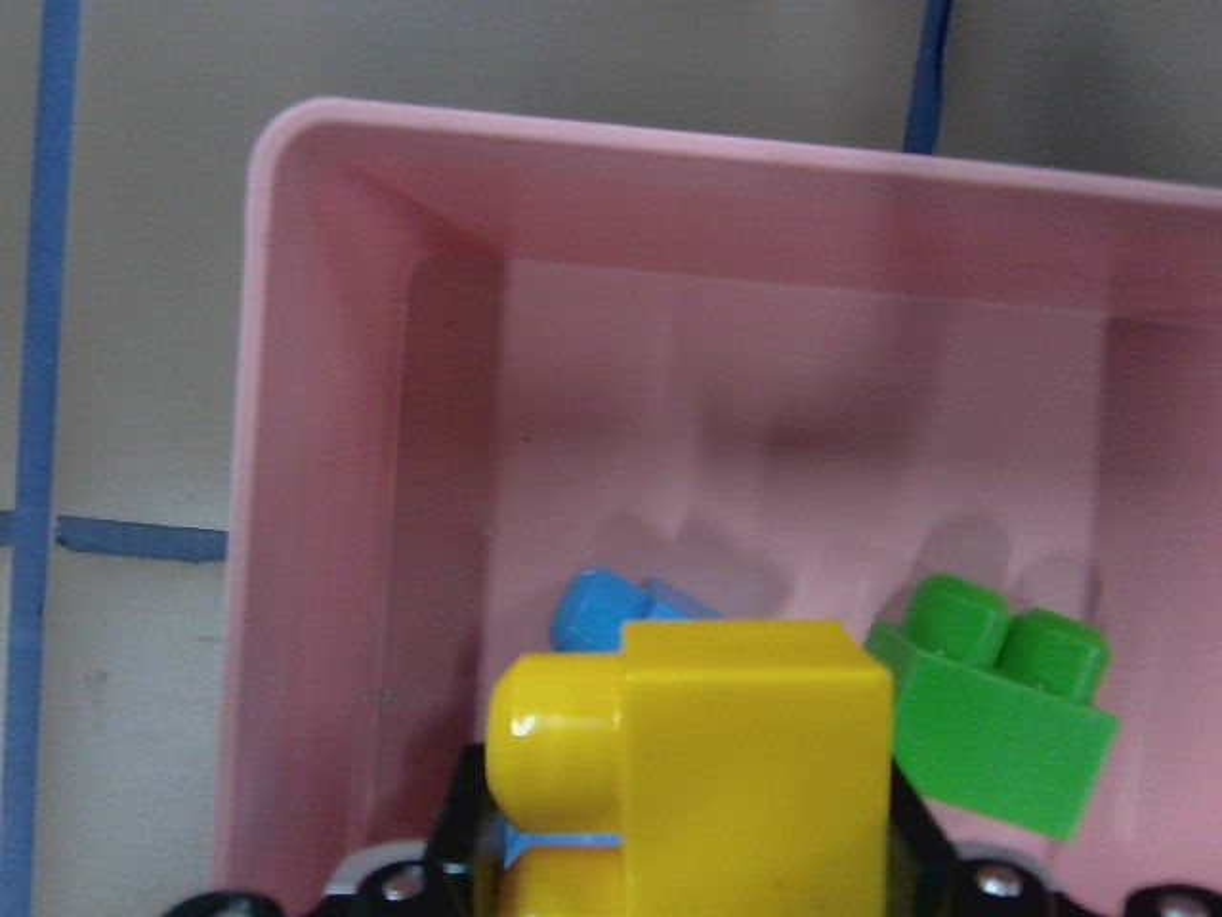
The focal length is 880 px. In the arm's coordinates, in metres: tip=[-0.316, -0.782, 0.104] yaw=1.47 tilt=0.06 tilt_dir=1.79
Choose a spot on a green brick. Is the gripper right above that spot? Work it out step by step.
Green brick: at (993, 707)
Where the gripper would land: (684, 778)
Offset right in the image ≈ 0.091 m
Offset up in the image ≈ -0.015 m (as if seen from straight overhead; perspective puts the point's pixel above the landing spot)
Image right, in the arm's axes = (cos(yaw), sin(yaw)) = (cos(1.47), sin(1.47)) = (0.101, 0.995)
Image up, in the arm's axes = (-sin(yaw), cos(yaw)) = (-0.995, 0.101)
Move = offset right × image right + offset up × image up = 0.091 × (0.101, 0.995) + (-0.015) × (-0.995, 0.101) = (0.024, 0.089) m
New position = tip + move = (-0.316, -0.782) + (0.024, 0.089) = (-0.292, -0.693) m
Length of the move = √(0.024² + 0.089²) = 0.092 m
Lined up (within 0.02 m)? 0.092 ≥ 0.02, so no
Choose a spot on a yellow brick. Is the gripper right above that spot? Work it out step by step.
Yellow brick: at (707, 765)
Where the gripper would land: (684, 778)
Offset right in the image ≈ 0.000 m
Offset up in the image ≈ 0.014 m
Image right, in the arm's axes = (cos(yaw), sin(yaw)) = (cos(1.47), sin(1.47)) = (0.101, 0.995)
Image up, in the arm's axes = (-sin(yaw), cos(yaw)) = (-0.995, 0.101)
Move = offset right × image right + offset up × image up = 0.000 × (0.101, 0.995) + 0.014 × (-0.995, 0.101) = (-0.014, 0.001) m
New position = tip + move = (-0.316, -0.782) + (-0.014, 0.001) = (-0.330, -0.781) m
Length of the move = √((-0.014)² + 0.001²) = 0.014 m
Lined up (within 0.02 m)? 0.014 < 0.02, so yes
